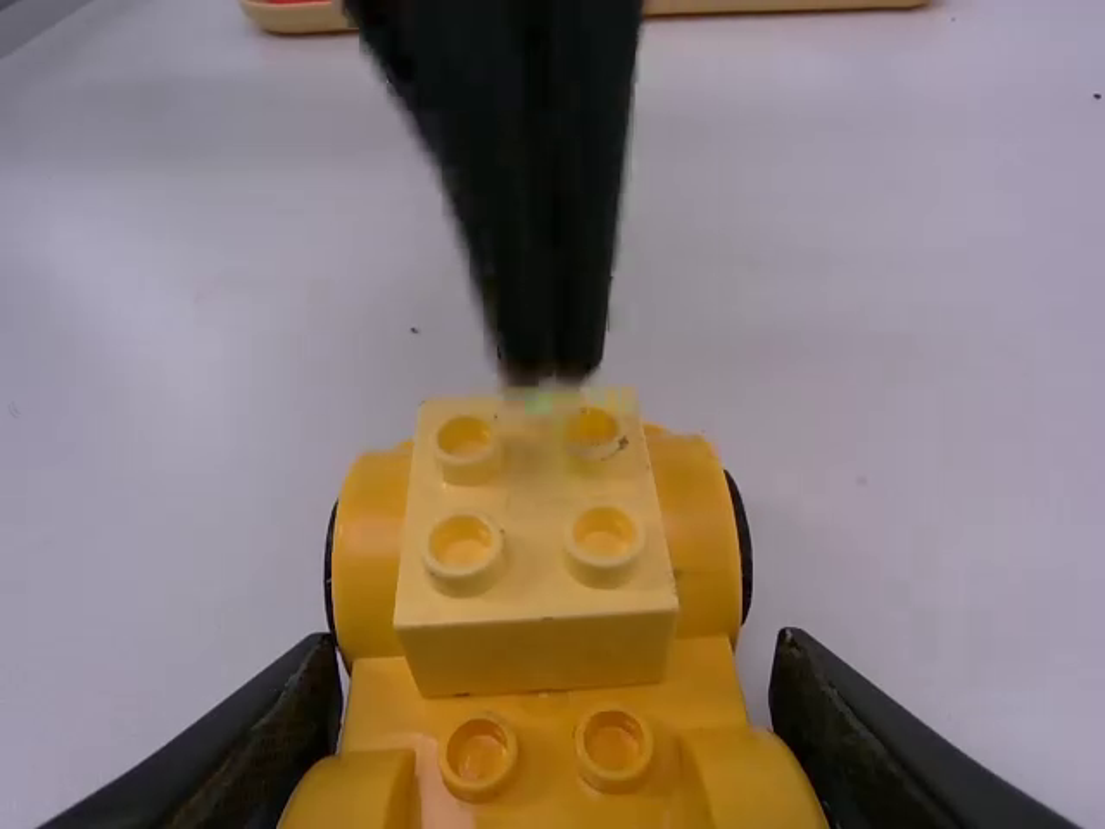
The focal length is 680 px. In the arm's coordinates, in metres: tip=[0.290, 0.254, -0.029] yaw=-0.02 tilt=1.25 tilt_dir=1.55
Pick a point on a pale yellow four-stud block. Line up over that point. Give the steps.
Pale yellow four-stud block: at (537, 653)
Spot straight below the gripper: (559, 670)
Gap right in the image ≈ -0.002 m
Gap up in the image ≈ -0.006 m (measured in the arm's xy plane; from this camera angle, the point appears above the landing spot)
Image right, in the arm's axes = (cos(yaw), sin(yaw)) = (cos(-0.02), sin(-0.02)) = (1.000, -0.020)
Image up, in the arm's axes = (-sin(yaw), cos(yaw)) = (0.020, 1.000)
Move = gap right × image right + gap up × image up = -0.002 × (1.000, -0.020) + (-0.006) × (0.020, 1.000) = (-0.002, -0.006) m
New position = tip + move = (0.290, 0.254) + (-0.002, -0.006) = (0.288, 0.248) m
Length of the move = √((-0.002)² + (-0.006)²) = 0.006 m
Lined up to begin with (within 0.02 m)? 0.006 < 0.02, so yes
